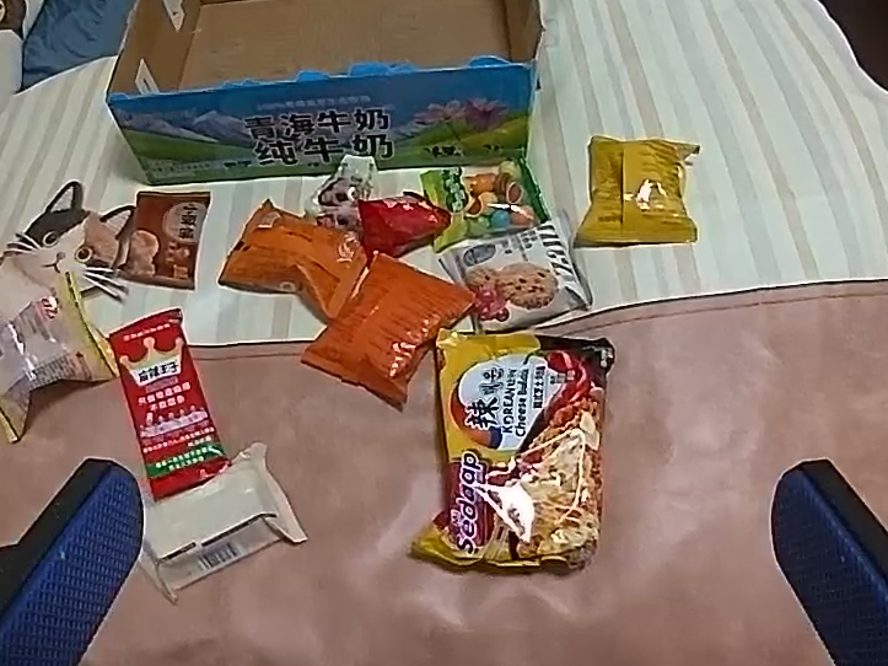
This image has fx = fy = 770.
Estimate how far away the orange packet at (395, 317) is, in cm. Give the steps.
Physical size ≈ 8.9 cm
Edges: (350, 382), (426, 273)
Apparent size = √((426 - 350)² + (382 - 273)²) = 133 px
Distance = focal length · physical size / apparent size = 770 · 8.9 / 133 = 51.5 cm
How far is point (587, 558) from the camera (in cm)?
40.6
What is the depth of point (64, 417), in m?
0.467
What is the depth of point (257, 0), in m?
0.706
